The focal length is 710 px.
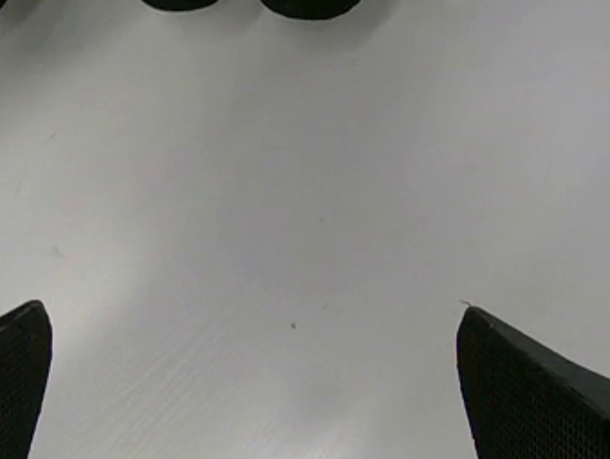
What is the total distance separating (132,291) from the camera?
46.1cm

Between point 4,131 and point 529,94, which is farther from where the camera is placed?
point 4,131

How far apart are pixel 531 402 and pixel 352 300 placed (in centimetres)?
33.1

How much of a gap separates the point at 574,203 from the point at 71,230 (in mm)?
327

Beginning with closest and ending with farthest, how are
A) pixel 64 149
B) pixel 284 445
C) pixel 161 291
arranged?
1. pixel 284 445
2. pixel 161 291
3. pixel 64 149

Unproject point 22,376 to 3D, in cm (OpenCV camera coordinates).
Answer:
(-5.3, 2.8, 12.9)

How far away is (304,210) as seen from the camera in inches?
18.10

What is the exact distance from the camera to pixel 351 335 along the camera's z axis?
437 millimetres

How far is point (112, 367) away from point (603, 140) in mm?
341

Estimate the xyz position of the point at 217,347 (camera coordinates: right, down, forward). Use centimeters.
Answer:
(-5.6, 7.5, 44.5)

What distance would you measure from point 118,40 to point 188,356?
23.5 centimetres

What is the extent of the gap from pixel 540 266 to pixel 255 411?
0.636 ft

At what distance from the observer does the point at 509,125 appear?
45.7 cm

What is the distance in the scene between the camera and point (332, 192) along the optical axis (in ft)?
1.509

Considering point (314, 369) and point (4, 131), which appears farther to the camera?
point (4, 131)

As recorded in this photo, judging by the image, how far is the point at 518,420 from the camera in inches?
4.56

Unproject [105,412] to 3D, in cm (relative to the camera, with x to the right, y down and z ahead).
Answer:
(-12.8, 11.7, 44.4)

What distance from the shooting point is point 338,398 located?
429 millimetres

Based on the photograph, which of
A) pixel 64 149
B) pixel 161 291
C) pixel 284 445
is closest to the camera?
pixel 284 445

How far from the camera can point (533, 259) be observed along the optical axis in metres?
0.435

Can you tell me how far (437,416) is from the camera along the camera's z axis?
0.419 meters

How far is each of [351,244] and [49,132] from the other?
231 mm

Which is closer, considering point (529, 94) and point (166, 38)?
point (529, 94)
